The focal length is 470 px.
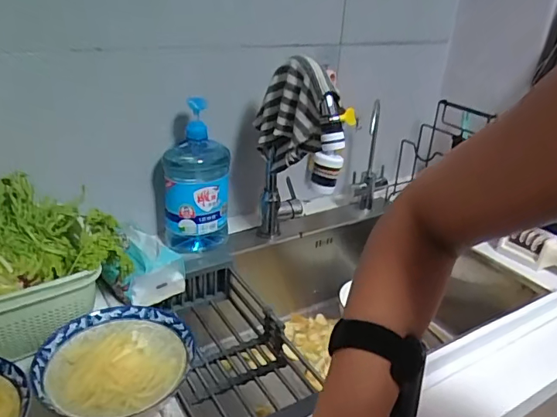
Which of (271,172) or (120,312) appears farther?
(271,172)

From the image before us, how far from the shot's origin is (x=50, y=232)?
678 millimetres

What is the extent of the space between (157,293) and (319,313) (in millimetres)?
411

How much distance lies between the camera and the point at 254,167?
2.958 ft

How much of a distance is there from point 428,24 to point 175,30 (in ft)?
2.188

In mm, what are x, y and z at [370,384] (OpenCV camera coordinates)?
(65, 125, 336)

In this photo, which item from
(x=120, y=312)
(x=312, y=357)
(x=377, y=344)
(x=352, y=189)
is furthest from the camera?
(x=352, y=189)

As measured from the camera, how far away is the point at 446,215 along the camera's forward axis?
0.343m

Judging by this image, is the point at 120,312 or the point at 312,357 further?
the point at 312,357

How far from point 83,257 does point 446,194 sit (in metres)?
0.456

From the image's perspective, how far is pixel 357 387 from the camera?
334mm

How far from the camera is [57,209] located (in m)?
0.684

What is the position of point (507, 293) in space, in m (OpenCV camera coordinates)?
(0.409, 0.153, 0.849)

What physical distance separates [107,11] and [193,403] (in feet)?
1.760

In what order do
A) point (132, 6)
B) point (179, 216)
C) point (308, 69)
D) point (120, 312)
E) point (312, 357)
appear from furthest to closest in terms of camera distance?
point (312, 357) > point (179, 216) > point (308, 69) > point (120, 312) > point (132, 6)

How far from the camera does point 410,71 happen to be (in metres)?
1.068

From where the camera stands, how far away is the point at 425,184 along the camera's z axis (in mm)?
361

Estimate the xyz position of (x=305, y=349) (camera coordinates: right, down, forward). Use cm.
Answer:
(5.4, 27.7, 93.0)

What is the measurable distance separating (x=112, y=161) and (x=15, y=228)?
0.560 m

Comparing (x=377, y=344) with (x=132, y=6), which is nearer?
(x=377, y=344)

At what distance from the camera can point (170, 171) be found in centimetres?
77.1

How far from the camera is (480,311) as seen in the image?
84.6 cm

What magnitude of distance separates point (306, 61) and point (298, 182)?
0.356 metres
